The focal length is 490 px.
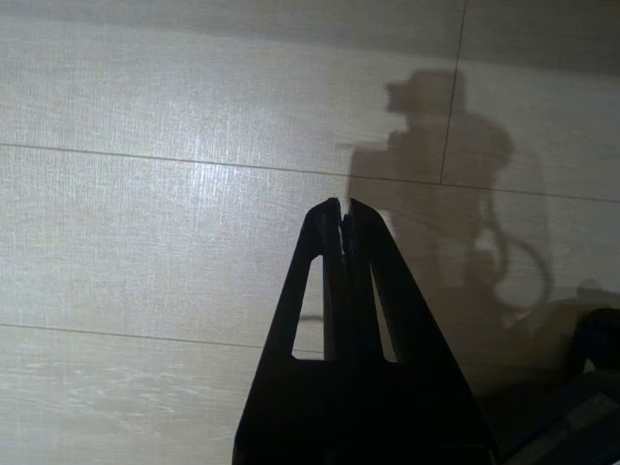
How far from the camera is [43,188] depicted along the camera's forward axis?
501 mm

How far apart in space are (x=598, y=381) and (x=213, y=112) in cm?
40.9

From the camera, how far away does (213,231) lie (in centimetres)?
51.4

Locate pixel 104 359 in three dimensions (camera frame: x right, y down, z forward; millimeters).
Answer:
(-230, 142, 539)

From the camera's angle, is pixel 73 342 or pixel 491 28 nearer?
pixel 491 28

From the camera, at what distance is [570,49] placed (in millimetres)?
488

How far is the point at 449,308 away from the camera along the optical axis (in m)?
0.537

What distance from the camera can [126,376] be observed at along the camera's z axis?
1.783 feet

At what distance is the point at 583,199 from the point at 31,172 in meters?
0.577

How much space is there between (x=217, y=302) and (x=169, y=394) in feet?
0.413

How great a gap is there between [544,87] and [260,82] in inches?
11.23

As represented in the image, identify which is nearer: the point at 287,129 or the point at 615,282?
the point at 287,129

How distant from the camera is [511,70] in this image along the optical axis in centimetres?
49.1

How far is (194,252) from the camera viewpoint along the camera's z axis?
1.698 feet

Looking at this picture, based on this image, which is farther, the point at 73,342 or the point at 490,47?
the point at 73,342

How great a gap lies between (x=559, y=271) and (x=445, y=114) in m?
0.212

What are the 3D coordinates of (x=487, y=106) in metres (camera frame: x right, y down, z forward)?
(0.179, -0.127, 0.497)

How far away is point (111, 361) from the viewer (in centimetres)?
53.9

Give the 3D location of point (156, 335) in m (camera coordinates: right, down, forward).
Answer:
(-0.169, 0.113, 0.535)

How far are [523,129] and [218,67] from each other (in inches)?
12.39

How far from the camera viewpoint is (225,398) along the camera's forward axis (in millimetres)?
551
